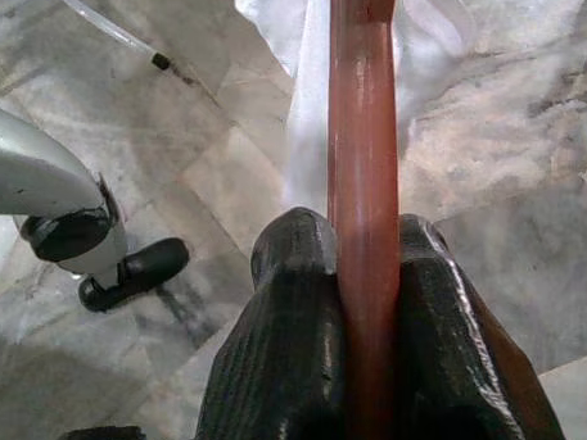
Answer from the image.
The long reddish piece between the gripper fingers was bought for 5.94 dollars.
<question>For this image, determine the depth of the surface at (370, 364).</question>
<answer>roughly 66 mm</answer>
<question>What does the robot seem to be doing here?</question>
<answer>Gripping a long reddish object</answer>
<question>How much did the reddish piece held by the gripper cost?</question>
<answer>5.94 dollars</answer>
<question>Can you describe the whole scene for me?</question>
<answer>Two dark, glossy gripper fingers are closed around a long reddish-brown object that runs up to the top of the picture. Below is a grey and beige marbled tiled floor with some white material lying on it. On the left there is a white curved object with black parts, and a thin pale tube with a black end lies near the top left.</answer>
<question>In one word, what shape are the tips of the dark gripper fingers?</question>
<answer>Rounded</answer>
